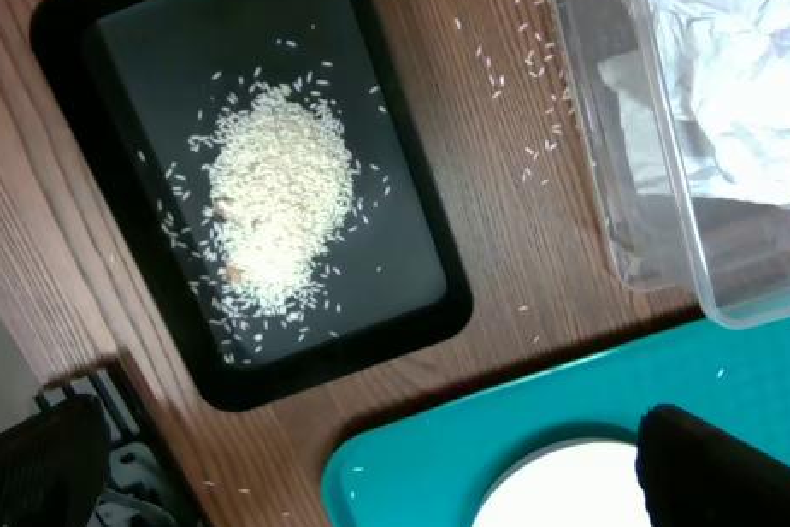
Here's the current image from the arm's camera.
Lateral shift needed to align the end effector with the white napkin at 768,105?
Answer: Right 9.2in
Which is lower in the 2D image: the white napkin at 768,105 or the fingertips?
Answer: The fingertips
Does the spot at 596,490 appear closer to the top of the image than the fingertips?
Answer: No
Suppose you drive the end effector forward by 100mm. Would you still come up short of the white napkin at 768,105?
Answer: Yes
